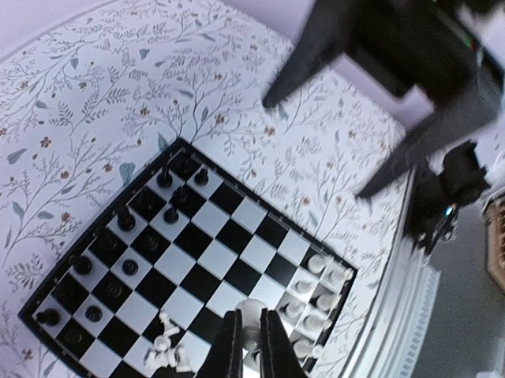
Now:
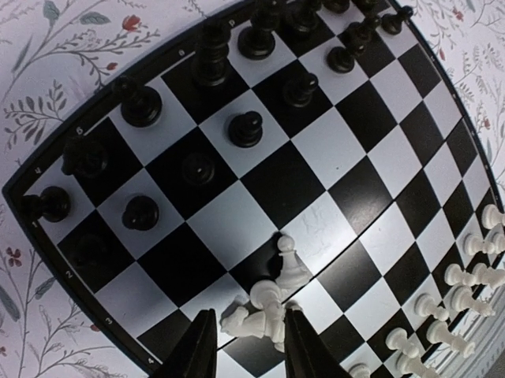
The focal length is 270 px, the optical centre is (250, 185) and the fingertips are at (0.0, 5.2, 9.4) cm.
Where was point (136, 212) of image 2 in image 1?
[91, 314]
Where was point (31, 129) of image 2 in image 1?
[26, 281]
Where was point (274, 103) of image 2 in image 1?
[141, 250]
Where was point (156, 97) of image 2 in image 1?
[87, 260]
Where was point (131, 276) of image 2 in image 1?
[96, 347]
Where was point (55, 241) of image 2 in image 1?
[54, 336]
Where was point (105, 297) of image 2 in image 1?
[84, 361]
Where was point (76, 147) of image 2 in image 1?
[59, 288]
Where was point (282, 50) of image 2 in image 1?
[139, 222]
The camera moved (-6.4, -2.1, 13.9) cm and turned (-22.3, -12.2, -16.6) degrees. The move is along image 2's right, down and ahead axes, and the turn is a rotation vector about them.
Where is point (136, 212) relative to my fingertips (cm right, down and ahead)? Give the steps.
In image 1: (91, 314)
Lens distortion: too large to triangulate
Estimated depth ≈ 9.9 cm
Right of the camera ≈ -4.4 cm
Down from the camera ≈ 1.1 cm
From the fingertips = (right, down, depth) − fingertips = (-4.4, 1.1, 9.9) − (0.0, 5.2, 9.4) = (-4.4, -4.1, 0.5) cm
Is that point where the fingertips would close? no
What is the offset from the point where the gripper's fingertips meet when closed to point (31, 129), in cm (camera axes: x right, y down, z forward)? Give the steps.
In image 1: (26, 281)
Lens distortion: too large to triangulate
Estimated depth ≈ 12.1 cm
Right of the camera ≈ -12.9 cm
Down from the camera ≈ -3.3 cm
From the fingertips = (right, down, depth) − fingertips = (-12.9, -3.3, 12.1) − (0.0, 5.2, 9.4) = (-12.9, -8.5, 2.7) cm
Is that point where the fingertips would close? no
